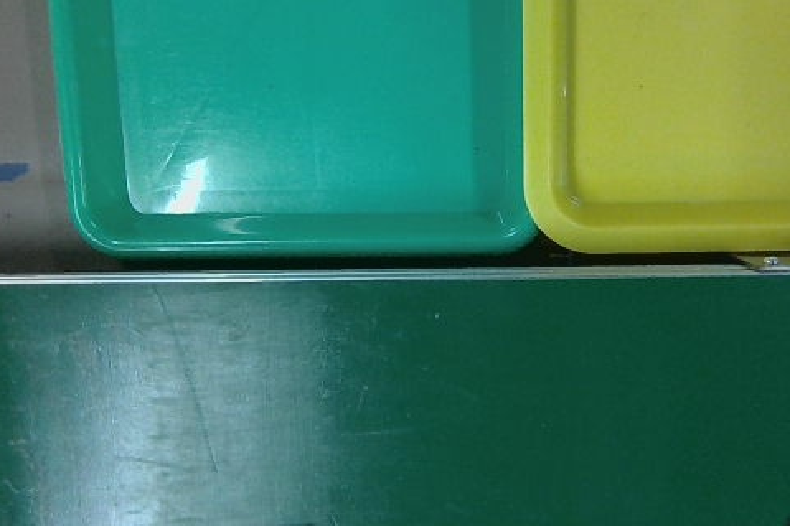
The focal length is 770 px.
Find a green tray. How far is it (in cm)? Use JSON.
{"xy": [286, 40], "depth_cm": 41.1}
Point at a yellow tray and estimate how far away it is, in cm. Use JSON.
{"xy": [771, 55], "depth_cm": 41.1}
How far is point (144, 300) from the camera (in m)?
0.366
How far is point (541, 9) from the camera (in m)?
0.381
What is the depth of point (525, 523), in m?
0.385
